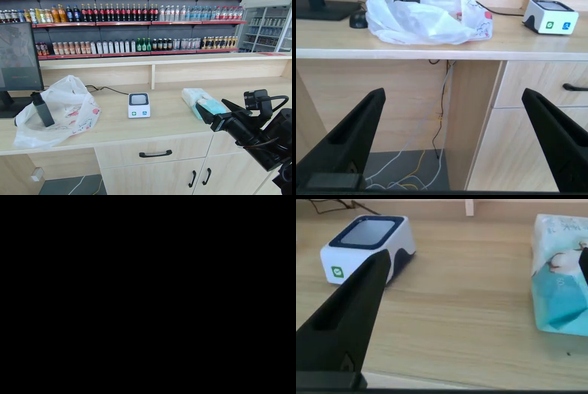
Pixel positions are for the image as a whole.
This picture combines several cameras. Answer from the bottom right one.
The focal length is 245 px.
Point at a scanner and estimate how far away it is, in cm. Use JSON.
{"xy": [369, 248], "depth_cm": 32.8}
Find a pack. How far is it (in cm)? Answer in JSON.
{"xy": [564, 288], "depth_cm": 23.6}
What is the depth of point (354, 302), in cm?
8.6
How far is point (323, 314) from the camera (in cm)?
8.0
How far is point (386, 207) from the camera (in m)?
0.646
